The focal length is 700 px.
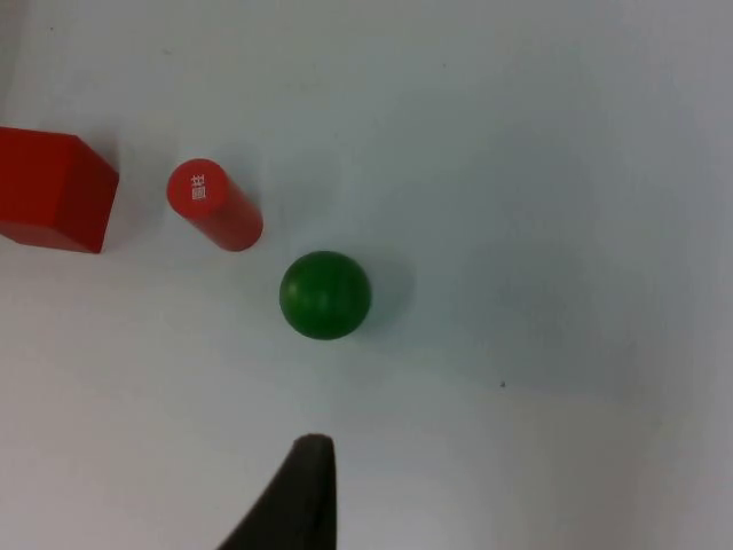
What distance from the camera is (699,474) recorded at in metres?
0.32

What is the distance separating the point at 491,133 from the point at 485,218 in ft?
0.16

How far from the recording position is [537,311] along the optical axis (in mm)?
348

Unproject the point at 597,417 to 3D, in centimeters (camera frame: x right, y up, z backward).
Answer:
(11.0, -5.8, -33.3)

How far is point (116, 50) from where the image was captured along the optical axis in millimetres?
410

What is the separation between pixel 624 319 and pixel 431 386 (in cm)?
10.0

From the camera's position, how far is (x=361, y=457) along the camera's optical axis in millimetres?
339

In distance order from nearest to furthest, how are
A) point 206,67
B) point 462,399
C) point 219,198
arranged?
point 219,198 → point 462,399 → point 206,67

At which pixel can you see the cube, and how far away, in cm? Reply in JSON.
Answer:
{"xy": [52, 189], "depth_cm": 33.7}

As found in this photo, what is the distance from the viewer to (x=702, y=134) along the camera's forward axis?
36.1 centimetres

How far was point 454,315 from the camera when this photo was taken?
1.154 feet

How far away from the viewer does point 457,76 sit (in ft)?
1.26

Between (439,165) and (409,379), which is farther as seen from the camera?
(439,165)

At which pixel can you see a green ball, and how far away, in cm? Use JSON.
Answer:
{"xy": [326, 293], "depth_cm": 32.1}

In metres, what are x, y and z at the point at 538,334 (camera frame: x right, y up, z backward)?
(0.086, -0.019, -0.345)

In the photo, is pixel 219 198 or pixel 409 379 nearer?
pixel 219 198

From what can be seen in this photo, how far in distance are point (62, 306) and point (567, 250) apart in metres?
0.27

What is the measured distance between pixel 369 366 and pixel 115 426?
0.13 meters

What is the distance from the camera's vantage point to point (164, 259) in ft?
1.23
